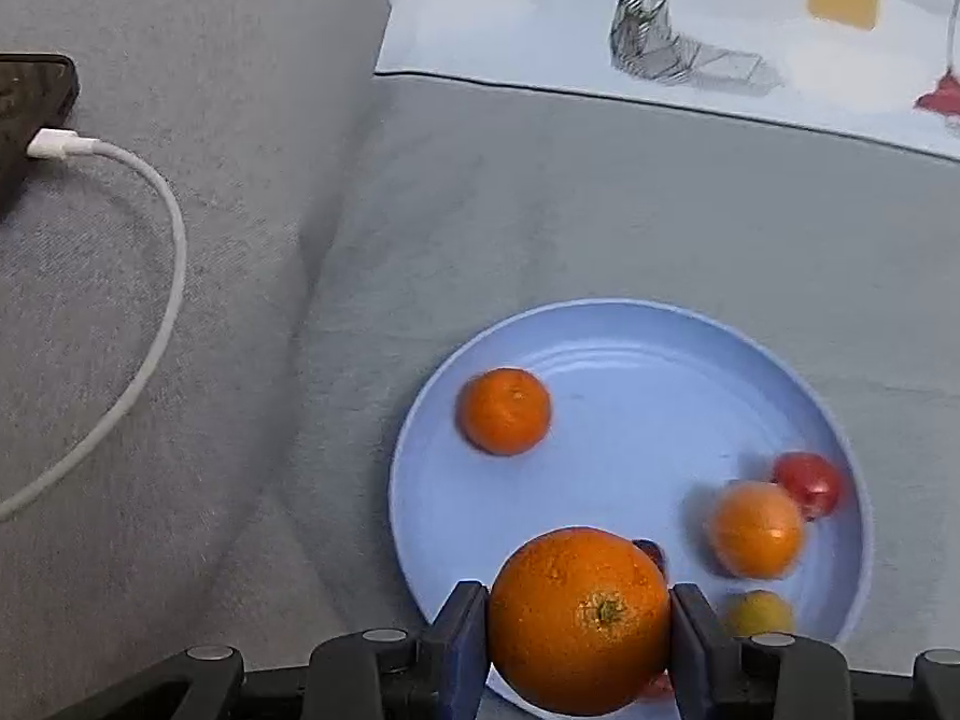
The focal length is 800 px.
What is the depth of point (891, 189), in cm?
48.1
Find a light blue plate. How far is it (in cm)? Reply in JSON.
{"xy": [668, 405], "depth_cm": 35.6}
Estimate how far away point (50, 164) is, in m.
0.20
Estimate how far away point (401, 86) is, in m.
0.46
